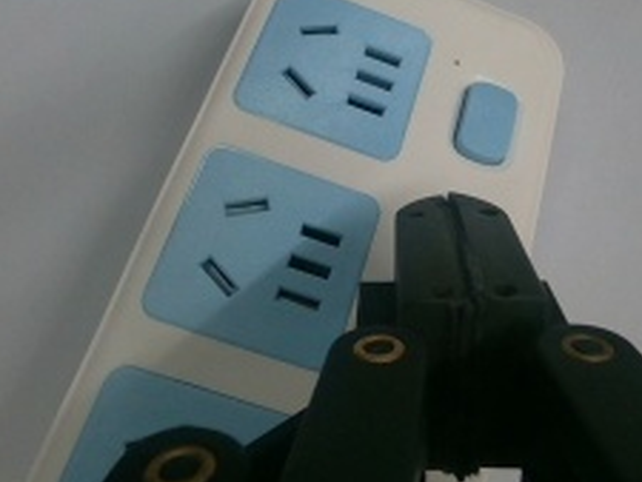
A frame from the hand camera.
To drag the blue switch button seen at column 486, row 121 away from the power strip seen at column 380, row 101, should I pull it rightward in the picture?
Yes.

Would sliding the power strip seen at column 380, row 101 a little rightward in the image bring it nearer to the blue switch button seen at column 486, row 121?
Yes.

